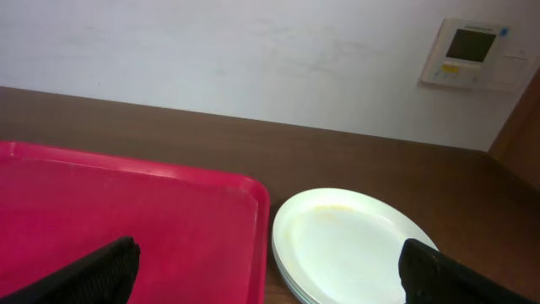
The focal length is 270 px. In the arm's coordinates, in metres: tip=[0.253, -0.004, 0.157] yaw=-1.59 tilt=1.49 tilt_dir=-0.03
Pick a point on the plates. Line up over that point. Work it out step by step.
Plates: at (337, 249)
Where the gripper would land: below the picture
Error right in the picture ≈ 0.104 m
Error up in the picture ≈ 0.157 m
Picture right, in the arm's axes = (cos(yaw), sin(yaw)) = (cos(-1.59), sin(-1.59)) = (-0.019, -1.000)
Picture up, in the arm's axes = (-sin(yaw), cos(yaw)) = (1.000, -0.019)
Move = error right · picture right + error up · picture up = 0.104 · (-0.019, -1.000) + 0.157 · (1.000, -0.019) = (0.155, -0.107) m
Goal = tip + move = (0.253, -0.004) + (0.155, -0.107) = (0.408, -0.111) m
Length of the move = √(0.155² + (-0.107)²) = 0.188 m
Lined up to begin with (within 0.02 m)? 0.188 ≥ 0.02, so no
